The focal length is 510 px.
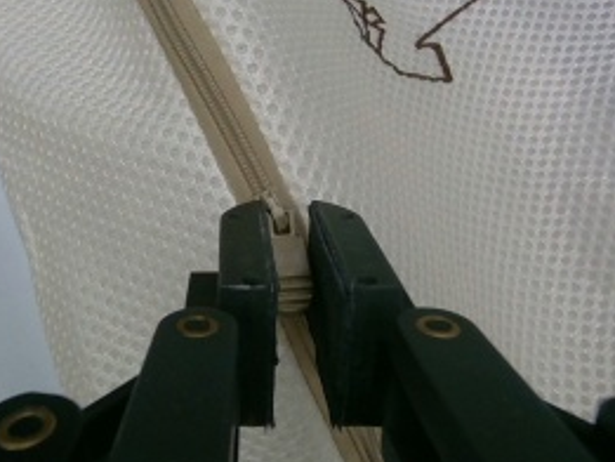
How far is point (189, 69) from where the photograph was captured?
0.342 feet

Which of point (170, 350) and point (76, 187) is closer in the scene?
point (170, 350)

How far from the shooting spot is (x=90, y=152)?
11.0 cm

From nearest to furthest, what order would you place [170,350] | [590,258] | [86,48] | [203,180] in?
[170,350]
[203,180]
[86,48]
[590,258]

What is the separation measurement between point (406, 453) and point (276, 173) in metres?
0.05

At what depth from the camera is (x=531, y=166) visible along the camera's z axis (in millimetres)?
176

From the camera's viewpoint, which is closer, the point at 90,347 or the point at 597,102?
the point at 90,347

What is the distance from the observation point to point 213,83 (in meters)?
0.10

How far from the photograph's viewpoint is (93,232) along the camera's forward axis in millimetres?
110

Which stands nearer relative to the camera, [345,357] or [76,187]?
[345,357]

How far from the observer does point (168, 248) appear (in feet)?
0.33

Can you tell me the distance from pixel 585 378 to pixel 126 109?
0.450 feet

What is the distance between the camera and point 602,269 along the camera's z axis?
6.16 inches

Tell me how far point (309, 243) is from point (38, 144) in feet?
0.24

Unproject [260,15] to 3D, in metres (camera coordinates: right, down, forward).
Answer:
(-0.011, -0.050, 0.116)

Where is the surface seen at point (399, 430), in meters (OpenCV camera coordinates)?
(0.012, 0.027, 0.072)

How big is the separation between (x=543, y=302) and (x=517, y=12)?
0.10 m

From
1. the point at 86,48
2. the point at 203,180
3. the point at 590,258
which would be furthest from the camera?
the point at 590,258

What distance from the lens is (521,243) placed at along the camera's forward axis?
0.17 metres

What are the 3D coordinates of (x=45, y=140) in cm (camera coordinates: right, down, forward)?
(-6.4, -2.2, 11.8)

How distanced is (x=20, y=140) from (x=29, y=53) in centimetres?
2.5

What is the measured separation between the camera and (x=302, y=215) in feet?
0.33

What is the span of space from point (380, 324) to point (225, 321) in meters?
0.02
